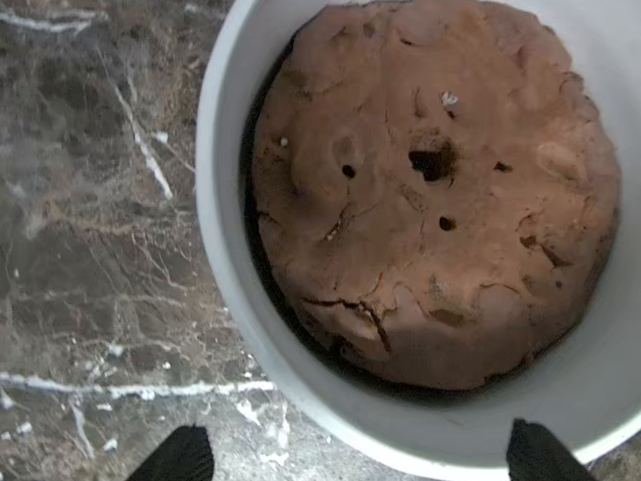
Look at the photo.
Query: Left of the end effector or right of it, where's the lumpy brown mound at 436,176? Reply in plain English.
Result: With the gripper as reference, the lumpy brown mound at 436,176 sits to the right.
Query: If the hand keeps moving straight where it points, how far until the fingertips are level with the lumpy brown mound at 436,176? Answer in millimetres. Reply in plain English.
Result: The along-axis distance from the fingertips to the lumpy brown mound at 436,176 works out to 106 millimetres.
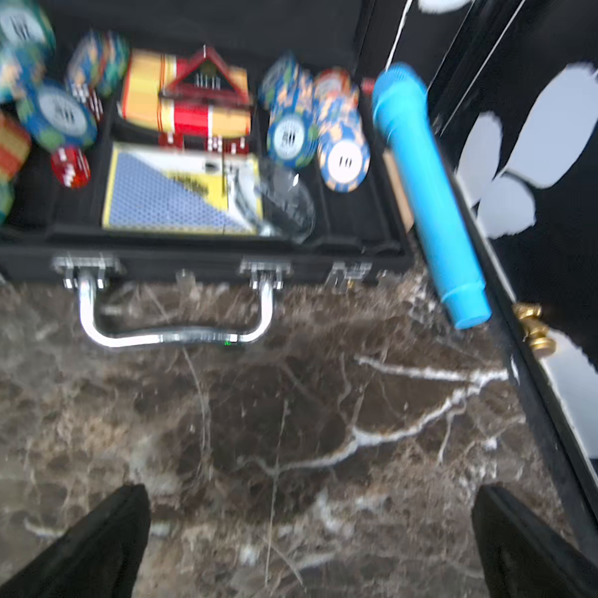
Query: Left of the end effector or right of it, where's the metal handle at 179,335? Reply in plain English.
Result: With the gripper as reference, the metal handle at 179,335 sits to the left.
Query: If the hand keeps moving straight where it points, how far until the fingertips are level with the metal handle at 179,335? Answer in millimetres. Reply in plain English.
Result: The along-axis distance from the fingertips to the metal handle at 179,335 works out to 107 millimetres.
